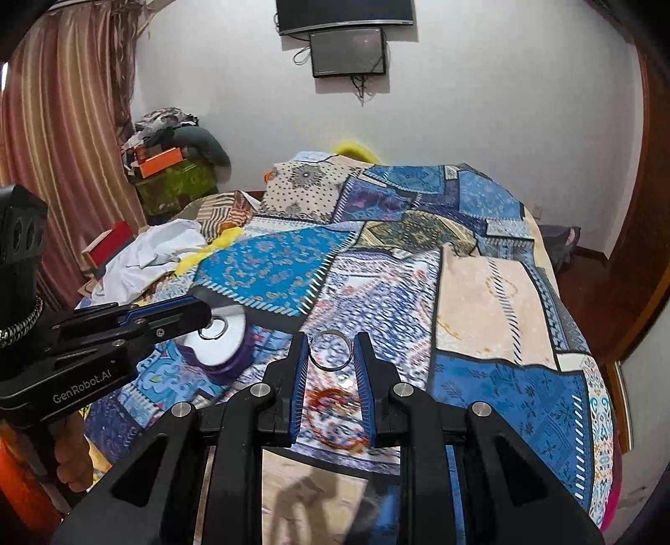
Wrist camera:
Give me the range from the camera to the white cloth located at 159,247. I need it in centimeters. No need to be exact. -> 80 cm.
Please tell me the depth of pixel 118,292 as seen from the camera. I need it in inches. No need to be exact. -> The depth is 25 in.
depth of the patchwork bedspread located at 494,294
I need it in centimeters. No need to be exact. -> That's 31 cm.
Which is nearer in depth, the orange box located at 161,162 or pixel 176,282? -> The nearer one is pixel 176,282.
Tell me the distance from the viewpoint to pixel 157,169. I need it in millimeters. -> Looks like 1232 mm.
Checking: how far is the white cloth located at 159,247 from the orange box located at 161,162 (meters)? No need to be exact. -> Somewhere around 0.83 m.
